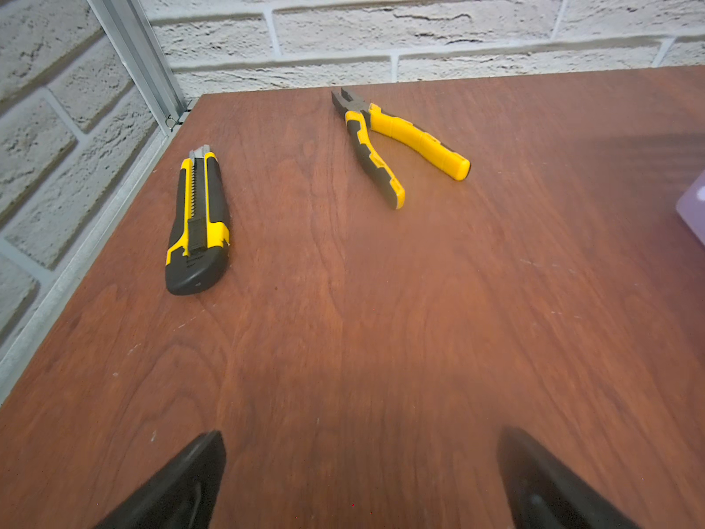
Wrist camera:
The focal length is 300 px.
**Tell me how far into the scene the utility knife at (199, 224) sits, measured from the camera.
(A) 213mm
(B) 399mm**
(A)

**Tell me how far into the scene the yellow pliers at (424, 145) sits, measured from the camera.
(A) 1073mm
(B) 524mm
(C) 2199mm
(D) 255mm**
(D)

**What is the depth value of the spot at pixel (358, 400)?
(A) 225mm
(B) 150mm**
(B)

**What depth would a depth sensor at the camera report for the spot at pixel (589, 369)?
(A) 148mm
(B) 96mm**
(A)

**Find the distance between the spot at pixel (25, 471) and the camera.
(A) 149mm
(B) 292mm
(C) 574mm**
(A)

**Work out how far the yellow pliers at (424, 145) is from the utility knife at (199, 224).
(A) 188mm
(B) 88mm
(C) 42mm**
(A)

**Pick the nearer of the spot at pixel (524, 176) and the spot at pixel (428, 311).
(A) the spot at pixel (428, 311)
(B) the spot at pixel (524, 176)**
(A)

